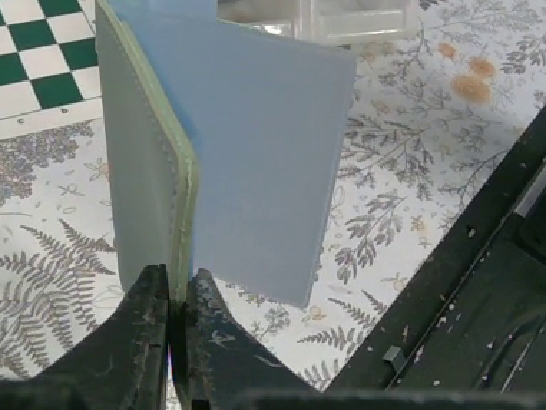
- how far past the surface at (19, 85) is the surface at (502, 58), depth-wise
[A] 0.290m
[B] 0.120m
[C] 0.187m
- [C]
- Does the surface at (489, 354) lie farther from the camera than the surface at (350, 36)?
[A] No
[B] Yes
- [A]
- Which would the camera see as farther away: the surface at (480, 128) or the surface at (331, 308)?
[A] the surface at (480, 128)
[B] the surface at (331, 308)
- [A]
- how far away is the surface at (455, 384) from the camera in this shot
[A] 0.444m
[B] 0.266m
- [A]
